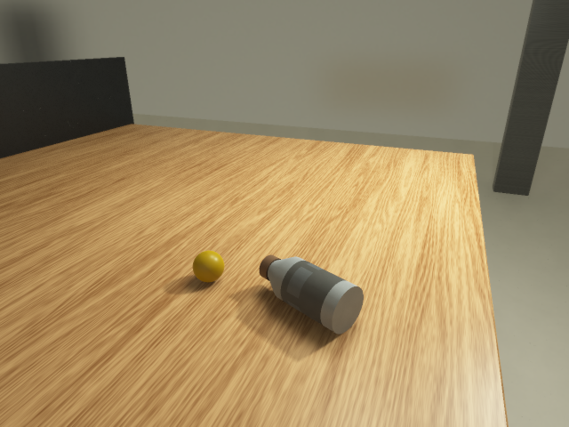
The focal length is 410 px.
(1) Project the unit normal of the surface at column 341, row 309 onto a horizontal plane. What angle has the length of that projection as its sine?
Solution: 90°
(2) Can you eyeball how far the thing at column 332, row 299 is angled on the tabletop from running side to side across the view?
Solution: 46°
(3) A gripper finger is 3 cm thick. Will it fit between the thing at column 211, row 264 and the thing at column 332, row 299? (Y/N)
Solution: Y
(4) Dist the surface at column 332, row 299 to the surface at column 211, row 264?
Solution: 17 cm
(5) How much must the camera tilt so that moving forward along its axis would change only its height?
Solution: 67°
